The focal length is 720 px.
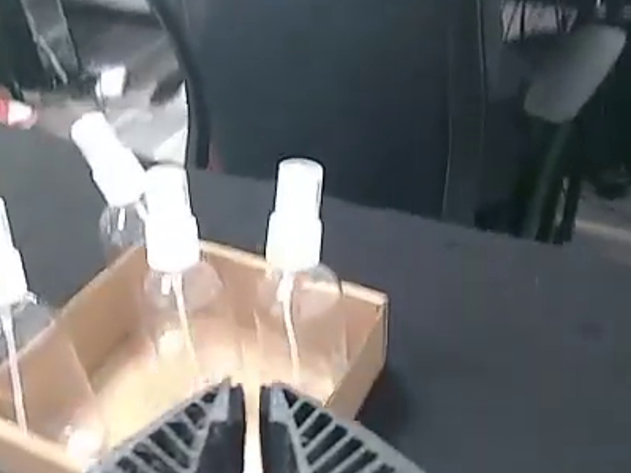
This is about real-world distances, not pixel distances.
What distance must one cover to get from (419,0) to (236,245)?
0.907ft

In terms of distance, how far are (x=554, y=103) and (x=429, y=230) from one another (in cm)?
27.7

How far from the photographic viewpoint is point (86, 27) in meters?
2.483

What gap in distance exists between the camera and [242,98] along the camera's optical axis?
0.728m

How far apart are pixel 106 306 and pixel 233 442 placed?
0.882 feet

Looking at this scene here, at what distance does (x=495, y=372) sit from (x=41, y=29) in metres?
2.223

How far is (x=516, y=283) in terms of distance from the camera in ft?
1.352

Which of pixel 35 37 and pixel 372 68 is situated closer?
pixel 372 68

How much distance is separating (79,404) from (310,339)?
4.48 inches

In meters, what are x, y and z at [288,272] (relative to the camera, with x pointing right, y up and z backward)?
(-0.011, -0.015, -0.290)

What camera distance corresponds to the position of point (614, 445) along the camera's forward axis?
0.329 m

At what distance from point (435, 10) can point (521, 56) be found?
15.2 centimetres

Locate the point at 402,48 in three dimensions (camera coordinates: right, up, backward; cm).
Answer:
(7.5, 16.2, -63.1)

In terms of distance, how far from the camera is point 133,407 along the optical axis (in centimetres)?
36.1

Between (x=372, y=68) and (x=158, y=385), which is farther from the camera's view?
(x=372, y=68)

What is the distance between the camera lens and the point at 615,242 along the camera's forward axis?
142.6 centimetres

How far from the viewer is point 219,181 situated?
0.514m

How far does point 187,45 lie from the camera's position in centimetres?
71.4

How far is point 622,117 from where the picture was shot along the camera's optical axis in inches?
56.03

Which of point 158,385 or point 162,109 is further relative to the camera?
point 162,109

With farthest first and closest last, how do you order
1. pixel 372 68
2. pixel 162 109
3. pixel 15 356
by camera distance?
1. pixel 162 109
2. pixel 372 68
3. pixel 15 356

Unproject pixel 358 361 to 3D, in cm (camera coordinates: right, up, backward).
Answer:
(2.0, -5.7, -32.6)

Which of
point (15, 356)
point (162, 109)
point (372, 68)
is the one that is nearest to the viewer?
point (15, 356)
